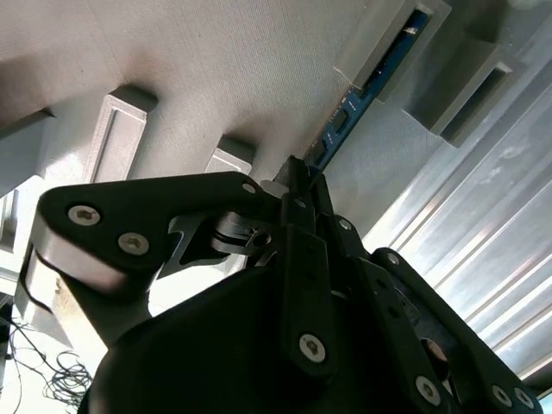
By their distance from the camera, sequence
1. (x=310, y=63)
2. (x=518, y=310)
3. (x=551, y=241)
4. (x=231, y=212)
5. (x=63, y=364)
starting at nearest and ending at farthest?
(x=231, y=212), (x=310, y=63), (x=551, y=241), (x=518, y=310), (x=63, y=364)

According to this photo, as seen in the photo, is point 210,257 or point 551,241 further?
point 551,241

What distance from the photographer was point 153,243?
79 millimetres

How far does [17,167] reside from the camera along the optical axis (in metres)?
0.14

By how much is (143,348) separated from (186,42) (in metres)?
0.12

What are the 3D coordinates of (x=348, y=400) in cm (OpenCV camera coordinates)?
(1.4, 3.9, 6.7)

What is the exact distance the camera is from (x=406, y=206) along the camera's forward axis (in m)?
0.18

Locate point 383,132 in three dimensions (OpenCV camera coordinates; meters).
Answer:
(0.049, -0.032, 0.153)

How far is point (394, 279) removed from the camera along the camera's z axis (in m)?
0.11

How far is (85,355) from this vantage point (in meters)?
0.07

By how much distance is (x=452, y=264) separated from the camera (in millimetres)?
200

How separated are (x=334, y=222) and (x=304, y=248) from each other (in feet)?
0.11

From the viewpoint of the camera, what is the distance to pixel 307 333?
0.07 m

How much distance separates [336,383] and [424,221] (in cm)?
13.7

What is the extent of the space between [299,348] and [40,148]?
153 millimetres

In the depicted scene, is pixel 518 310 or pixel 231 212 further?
pixel 518 310

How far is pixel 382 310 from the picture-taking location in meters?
0.08

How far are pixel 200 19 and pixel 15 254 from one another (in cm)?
17.6

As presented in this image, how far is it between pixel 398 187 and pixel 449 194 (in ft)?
0.10

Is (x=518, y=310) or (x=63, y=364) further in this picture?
(x=63, y=364)

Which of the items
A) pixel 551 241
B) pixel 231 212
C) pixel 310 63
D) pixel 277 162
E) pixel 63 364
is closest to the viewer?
pixel 231 212

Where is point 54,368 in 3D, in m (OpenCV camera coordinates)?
(-0.906, 0.677, 1.388)

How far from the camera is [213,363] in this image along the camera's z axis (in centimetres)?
6.3
